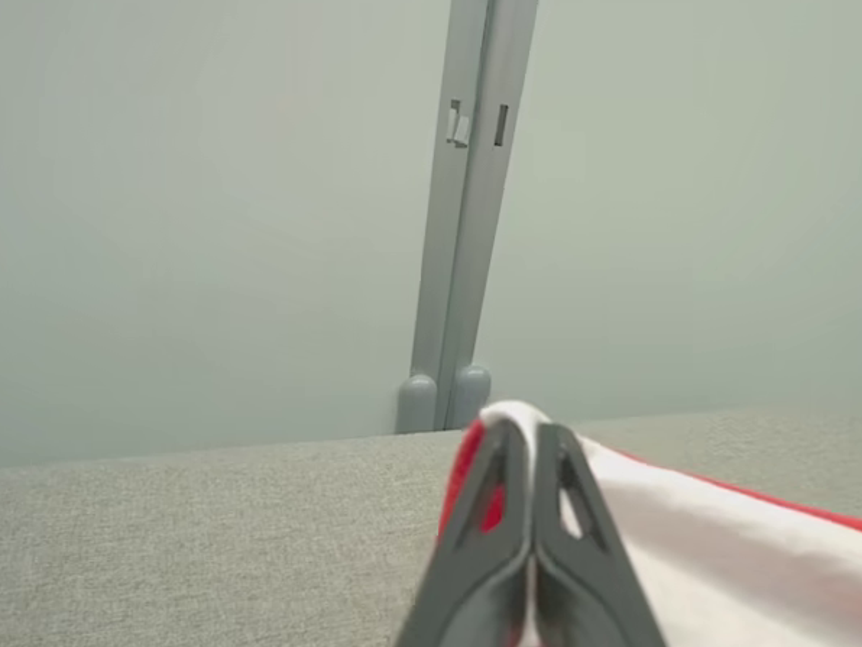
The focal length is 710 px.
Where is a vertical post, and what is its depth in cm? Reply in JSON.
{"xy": [476, 203], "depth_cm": 63.0}
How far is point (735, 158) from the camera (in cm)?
72.0
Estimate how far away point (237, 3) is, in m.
0.473
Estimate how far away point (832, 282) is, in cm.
87.8
